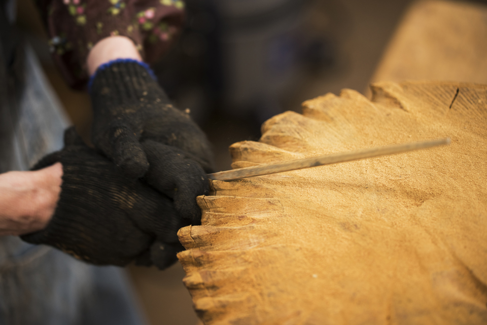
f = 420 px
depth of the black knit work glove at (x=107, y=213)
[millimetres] 386 millimetres
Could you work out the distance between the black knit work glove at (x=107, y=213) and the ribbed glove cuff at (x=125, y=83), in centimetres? 14.7 centimetres
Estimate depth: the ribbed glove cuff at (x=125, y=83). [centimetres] 45.0 centimetres
